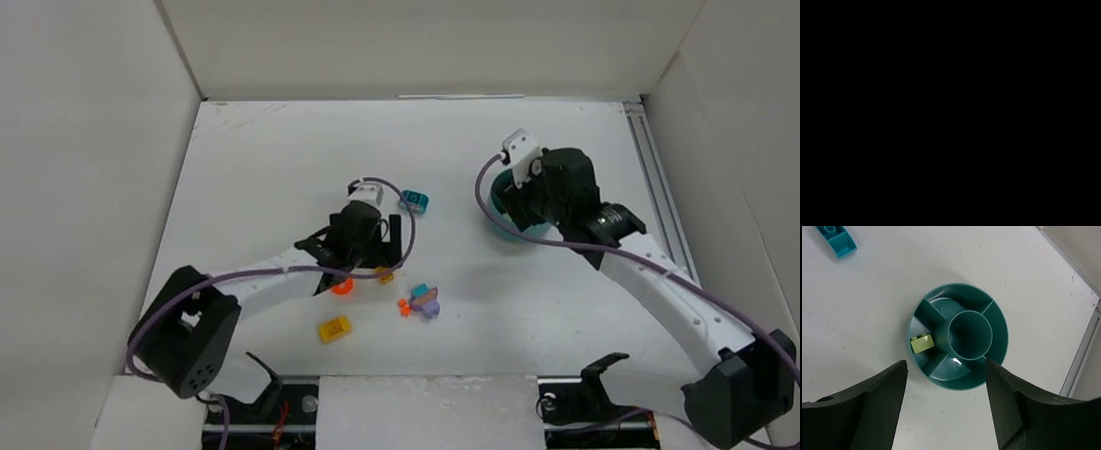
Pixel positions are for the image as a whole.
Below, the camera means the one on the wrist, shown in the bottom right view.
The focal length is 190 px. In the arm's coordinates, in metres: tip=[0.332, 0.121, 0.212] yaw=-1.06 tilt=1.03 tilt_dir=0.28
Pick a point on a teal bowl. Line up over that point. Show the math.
Teal bowl: pixel (996, 343)
Where the gripper would land: (914, 361)
Offset right in the image ≈ 0.124 m
Offset up in the image ≈ 0.029 m
Image right, in the arm's axes = (cos(yaw), sin(yaw)) = (cos(-1.06), sin(-1.06)) = (0.489, -0.872)
Image up, in the arm's axes = (-sin(yaw), cos(yaw)) = (0.872, 0.489)
Move = offset right · image right + offset up · image up = 0.124 · (0.489, -0.872) + 0.029 · (0.872, 0.489) = (0.086, -0.094) m
New position = tip + move = (0.332, 0.121) + (0.086, -0.094) = (0.418, 0.027) m
Length of the move = √(0.086² + (-0.094)²) = 0.127 m
Lined up before the move (within 0.02 m)? 0.127 ≥ 0.02, so no
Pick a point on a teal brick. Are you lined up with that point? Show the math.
Teal brick: pixel (836, 240)
Where the gripper would land: (914, 361)
Offset right in the image ≈ -0.114 m
Offset up in the image ≈ 0.168 m
Image right, in the arm's axes = (cos(yaw), sin(yaw)) = (cos(-1.06), sin(-1.06)) = (0.489, -0.872)
Image up, in the arm's axes = (-sin(yaw), cos(yaw)) = (0.872, 0.489)
Move = offset right · image right + offset up · image up = -0.114 · (0.489, -0.872) + 0.168 · (0.872, 0.489) = (0.091, 0.182) m
New position = tip + move = (0.332, 0.121) + (0.091, 0.182) = (0.423, 0.303) m
Length of the move = √(0.091² + 0.182²) = 0.203 m
Lined up (within 0.02 m)? 0.203 ≥ 0.02, so no
